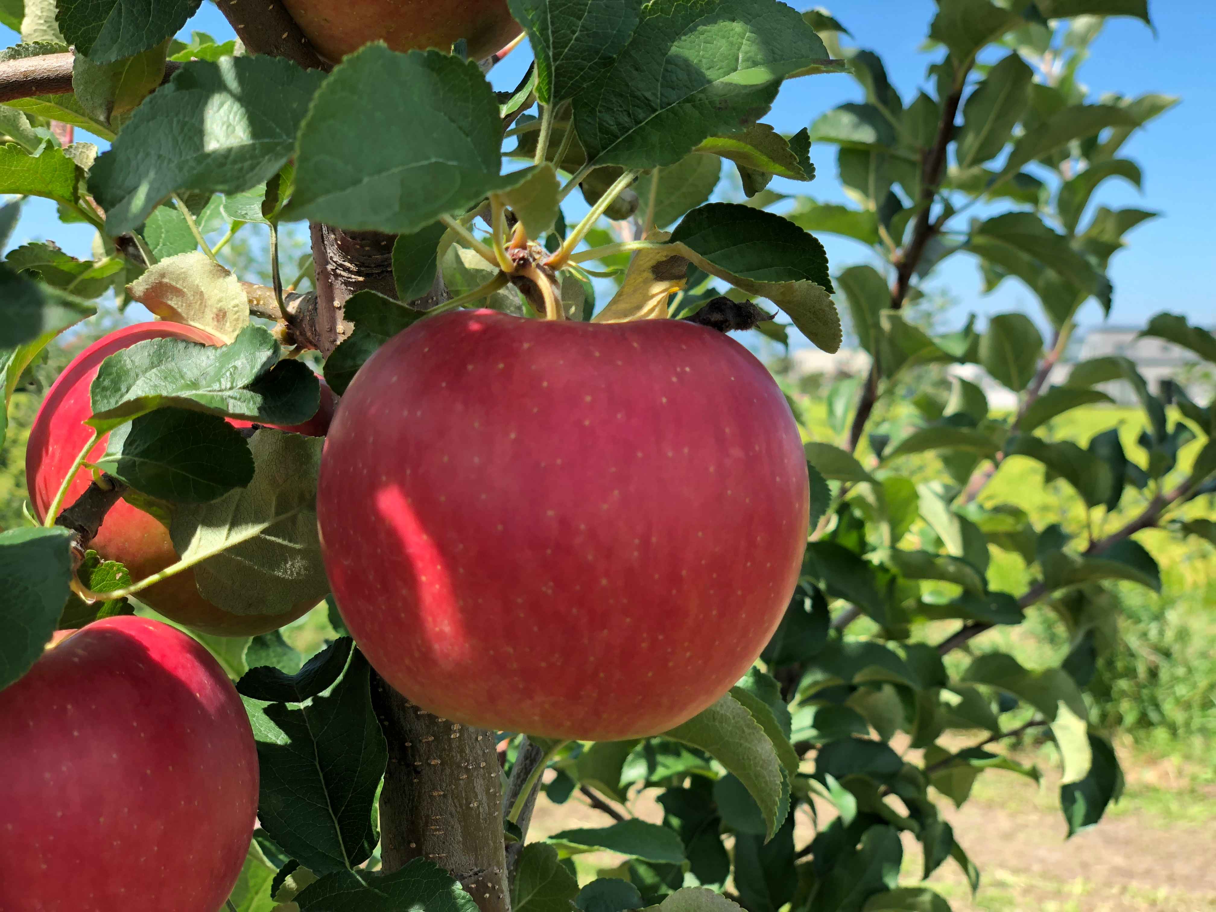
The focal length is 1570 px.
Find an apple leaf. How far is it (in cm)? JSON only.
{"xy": [405, 146], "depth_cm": 24.6}
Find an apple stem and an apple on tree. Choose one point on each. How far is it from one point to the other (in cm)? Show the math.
Apple stem: at (590, 219), depth ~ 31.2 cm
Apple on tree: at (562, 518), depth ~ 28.0 cm
Difference in the image plane ~ 5.8 cm
Depth difference = 31.2 - 28.0 = 3.2 cm
Total distance = sqrt(difference in the image plane**2 + depth difference**2) = sqrt(5.8**2 + 3.2**2) = 6.6 cm
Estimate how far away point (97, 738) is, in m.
0.30
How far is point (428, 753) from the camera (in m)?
0.37
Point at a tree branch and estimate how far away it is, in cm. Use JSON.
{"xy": [913, 246], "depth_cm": 72.6}
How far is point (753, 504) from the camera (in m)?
0.29
